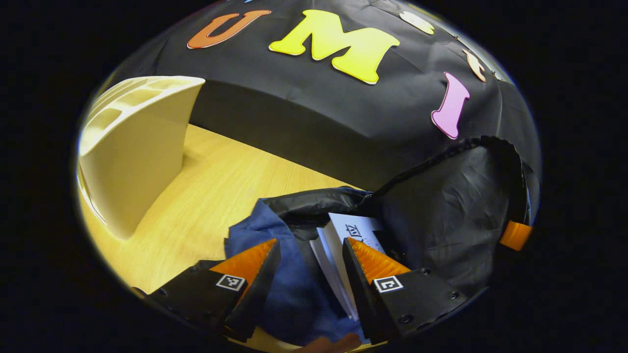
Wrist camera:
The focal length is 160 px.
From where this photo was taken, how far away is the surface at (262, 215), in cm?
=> Looks like 18.8 cm.
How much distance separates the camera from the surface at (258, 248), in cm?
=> Close to 11.8 cm.
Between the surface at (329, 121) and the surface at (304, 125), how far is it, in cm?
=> ~7.0 cm
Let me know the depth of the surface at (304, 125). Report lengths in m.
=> Roughly 0.408 m from the viewpoint.
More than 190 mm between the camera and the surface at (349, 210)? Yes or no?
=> yes
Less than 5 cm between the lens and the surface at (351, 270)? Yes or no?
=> no
